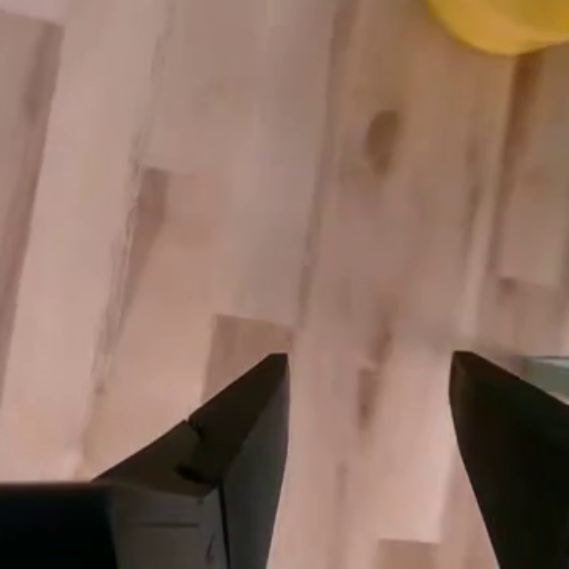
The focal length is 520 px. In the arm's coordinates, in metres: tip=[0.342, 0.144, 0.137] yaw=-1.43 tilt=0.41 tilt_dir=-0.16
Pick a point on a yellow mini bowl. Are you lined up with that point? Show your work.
Yellow mini bowl: pixel (504, 26)
Where the gripper would land: (312, 333)
Gap right in the picture ≈ 0.081 m
Gap up in the picture ≈ 0.139 m
Picture right, in the arm's axes = (cos(yaw), sin(yaw)) = (cos(-1.43), sin(-1.43)) = (0.140, -0.990)
Picture up, in the arm's axes = (-sin(yaw), cos(yaw)) = (0.990, 0.140)
Move = gap right * picture right + gap up * picture up = 0.081 * (0.140, -0.990) + 0.139 * (0.990, 0.140) = (0.149, -0.061) m
Target = tip + move = (0.342, 0.144) + (0.149, -0.061) = (0.491, 0.083) m
Distance to move = sqrt(0.149^2 + (-0.061)^2) = 0.161 m
Lined up (within 0.02 m)? 0.161 >= 0.02, so no
